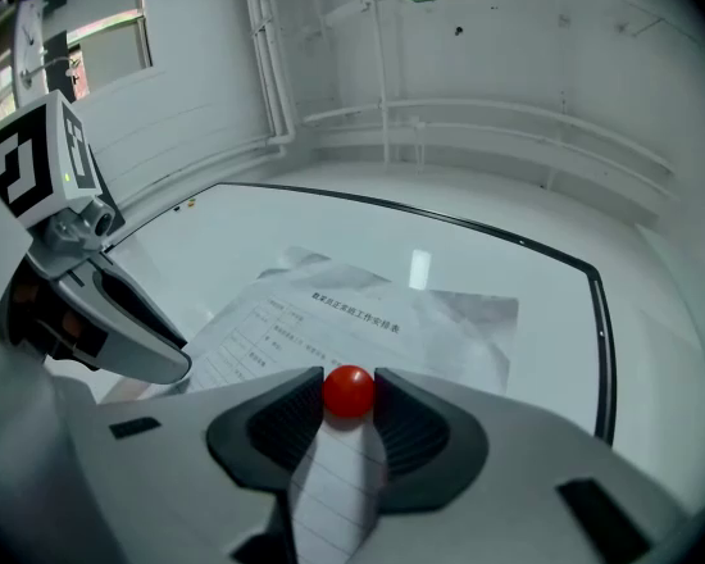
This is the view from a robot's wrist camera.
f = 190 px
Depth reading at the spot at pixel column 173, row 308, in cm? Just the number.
18.4

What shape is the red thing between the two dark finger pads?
It looks round, like a little ball.

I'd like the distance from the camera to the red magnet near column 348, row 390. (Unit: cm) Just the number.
10.5

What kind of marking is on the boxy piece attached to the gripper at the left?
It has a black-and-white square marker pattern, like a fiducial tag.

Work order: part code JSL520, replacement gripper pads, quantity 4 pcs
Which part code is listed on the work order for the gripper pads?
The part code listed is JSL520.

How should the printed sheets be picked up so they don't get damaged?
Gently, by an edge, without creasing

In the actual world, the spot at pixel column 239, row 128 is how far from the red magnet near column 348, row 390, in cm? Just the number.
208.0

